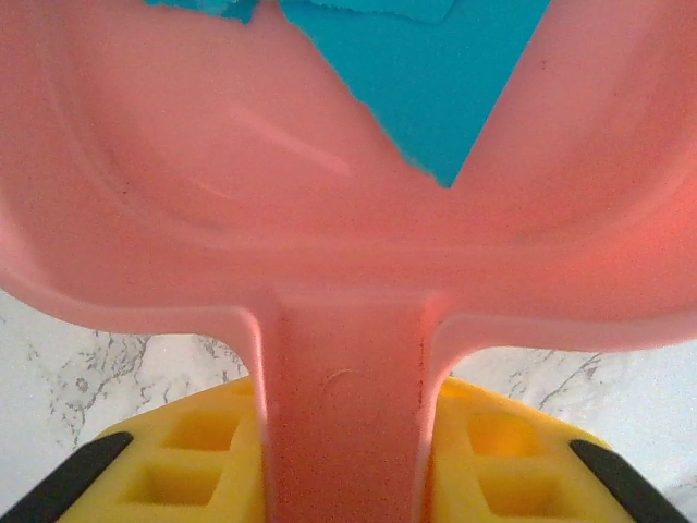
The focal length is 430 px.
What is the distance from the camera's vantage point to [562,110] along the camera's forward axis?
3.31 inches

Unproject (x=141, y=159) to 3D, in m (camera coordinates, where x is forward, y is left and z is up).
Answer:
(0.089, 0.043, 0.021)

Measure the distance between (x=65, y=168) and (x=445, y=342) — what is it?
76 millimetres

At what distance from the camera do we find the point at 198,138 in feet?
0.291

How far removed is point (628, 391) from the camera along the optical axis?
124mm

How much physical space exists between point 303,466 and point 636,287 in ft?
0.185

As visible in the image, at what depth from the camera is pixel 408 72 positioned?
0.263ft

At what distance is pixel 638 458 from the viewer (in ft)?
0.444

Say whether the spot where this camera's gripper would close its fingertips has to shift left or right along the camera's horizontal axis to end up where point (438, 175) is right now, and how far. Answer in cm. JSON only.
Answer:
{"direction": "right", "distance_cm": 1.7}

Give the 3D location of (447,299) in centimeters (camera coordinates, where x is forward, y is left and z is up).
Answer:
(6.2, -1.4, -0.6)

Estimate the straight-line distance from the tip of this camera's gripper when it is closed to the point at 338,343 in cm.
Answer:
4.0

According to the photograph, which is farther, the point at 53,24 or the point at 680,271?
the point at 53,24

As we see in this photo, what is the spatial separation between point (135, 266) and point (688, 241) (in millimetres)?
90

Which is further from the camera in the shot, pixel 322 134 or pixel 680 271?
pixel 322 134

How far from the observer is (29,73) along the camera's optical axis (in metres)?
0.079

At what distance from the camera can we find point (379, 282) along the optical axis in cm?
6.7

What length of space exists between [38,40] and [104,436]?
74mm

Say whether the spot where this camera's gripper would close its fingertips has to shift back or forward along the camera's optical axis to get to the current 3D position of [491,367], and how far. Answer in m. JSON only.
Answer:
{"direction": "forward", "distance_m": 0.027}

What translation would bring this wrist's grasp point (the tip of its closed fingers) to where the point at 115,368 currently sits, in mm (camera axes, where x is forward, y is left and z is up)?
(35, 72, -4)

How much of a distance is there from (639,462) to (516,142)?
119mm

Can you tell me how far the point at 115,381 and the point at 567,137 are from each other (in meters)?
0.141

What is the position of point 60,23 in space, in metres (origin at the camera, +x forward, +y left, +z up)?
(0.083, 0.056, 0.046)

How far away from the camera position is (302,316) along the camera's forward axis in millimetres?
60

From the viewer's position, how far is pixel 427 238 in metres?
0.086

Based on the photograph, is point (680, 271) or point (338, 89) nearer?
point (680, 271)
